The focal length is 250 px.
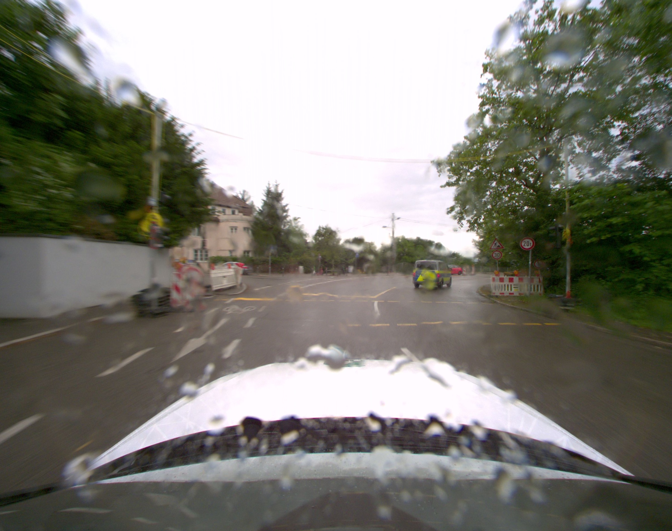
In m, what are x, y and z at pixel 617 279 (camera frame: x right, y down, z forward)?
(9.53, 0.54, 8.67)

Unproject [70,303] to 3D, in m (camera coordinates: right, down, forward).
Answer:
(-7.57, 1.08, 7.04)

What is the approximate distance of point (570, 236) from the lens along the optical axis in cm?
954

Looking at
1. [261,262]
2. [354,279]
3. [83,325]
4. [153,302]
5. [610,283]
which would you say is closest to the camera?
[83,325]

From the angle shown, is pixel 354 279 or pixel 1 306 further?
pixel 354 279

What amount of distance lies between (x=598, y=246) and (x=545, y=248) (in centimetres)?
245

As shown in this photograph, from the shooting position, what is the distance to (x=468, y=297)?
516 inches

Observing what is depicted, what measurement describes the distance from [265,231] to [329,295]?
23.9 meters

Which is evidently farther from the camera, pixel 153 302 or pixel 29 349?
pixel 153 302

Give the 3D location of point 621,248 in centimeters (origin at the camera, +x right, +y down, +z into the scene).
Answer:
(871, -47, 779)

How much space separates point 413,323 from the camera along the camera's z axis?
6543 mm

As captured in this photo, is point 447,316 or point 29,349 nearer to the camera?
point 29,349

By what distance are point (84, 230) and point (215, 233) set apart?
27.8 metres

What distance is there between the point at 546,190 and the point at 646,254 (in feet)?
16.8

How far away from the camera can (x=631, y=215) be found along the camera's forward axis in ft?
26.9

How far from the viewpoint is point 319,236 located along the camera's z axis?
172 ft

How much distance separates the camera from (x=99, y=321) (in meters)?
6.41

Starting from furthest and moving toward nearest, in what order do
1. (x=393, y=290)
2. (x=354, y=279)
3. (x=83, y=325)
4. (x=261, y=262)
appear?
(x=261, y=262), (x=354, y=279), (x=393, y=290), (x=83, y=325)

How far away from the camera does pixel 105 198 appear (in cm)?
857

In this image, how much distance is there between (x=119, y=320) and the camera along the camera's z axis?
644 cm

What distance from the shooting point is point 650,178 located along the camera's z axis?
9.94 m

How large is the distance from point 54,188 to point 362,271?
115 ft

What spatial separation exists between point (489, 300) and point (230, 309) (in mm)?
11703
